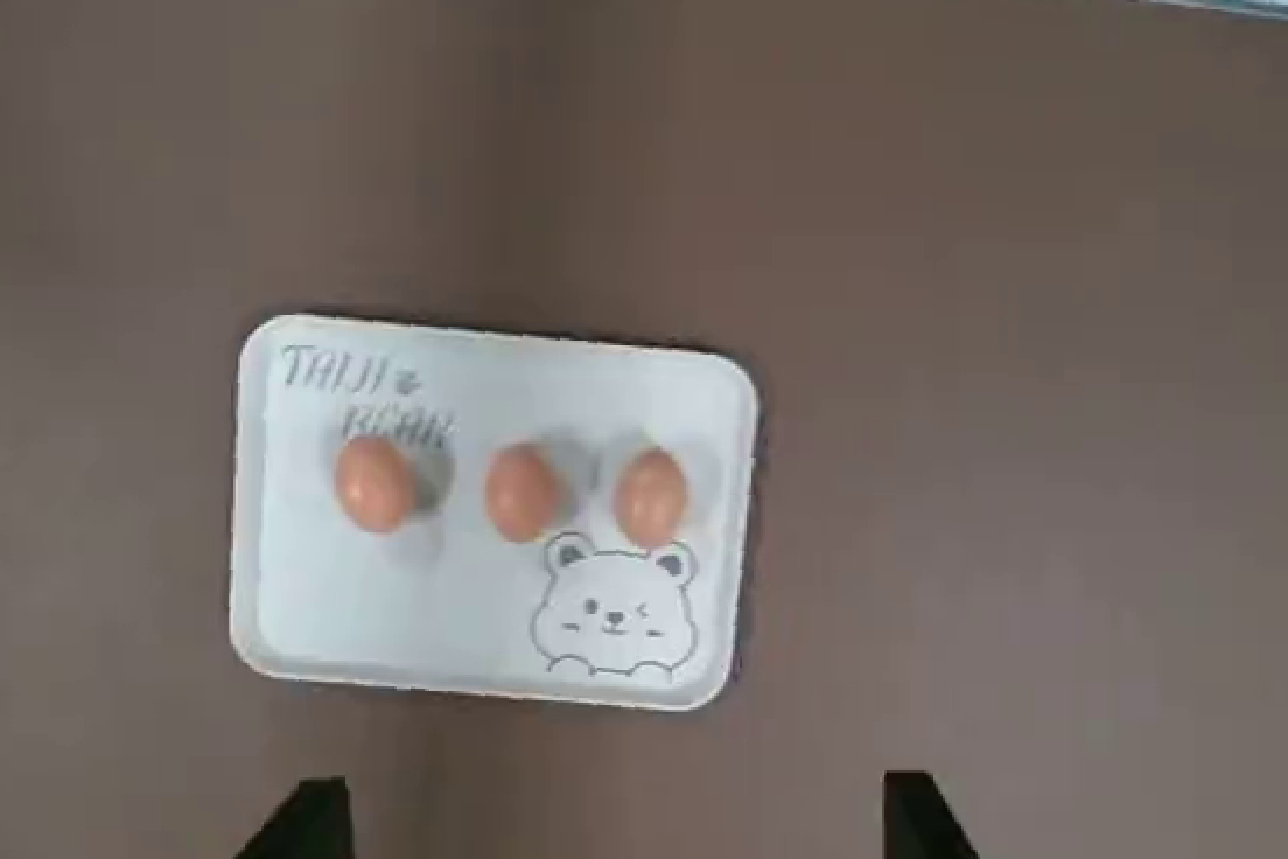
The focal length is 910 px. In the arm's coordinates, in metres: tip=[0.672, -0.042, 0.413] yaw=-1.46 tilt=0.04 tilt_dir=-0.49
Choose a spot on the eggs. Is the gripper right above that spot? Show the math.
Eggs: at (523, 491)
Where the gripper would land: (647, 504)
Error right in the picture ≈ -0.073 m
Error up in the picture ≈ 0.008 m
Picture right, in the arm's axes = (cos(yaw), sin(yaw)) = (cos(-1.46), sin(-1.46)) = (0.111, -0.994)
Picture up, in the arm's axes = (-sin(yaw), cos(yaw)) = (0.994, 0.111)
Move = error right × picture right + error up × picture up = -0.073 × (0.111, -0.994) + 0.008 × (0.994, 0.111) = (0.000, 0.073) m
Target = tip + move = (0.672, -0.042) + (0.000, 0.073) = (0.672, 0.031) m
Length of the move = √(0.000² + 0.073²) = 0.073 m
Lined up (within 0.02 m)? 0.073 ≥ 0.02, so no
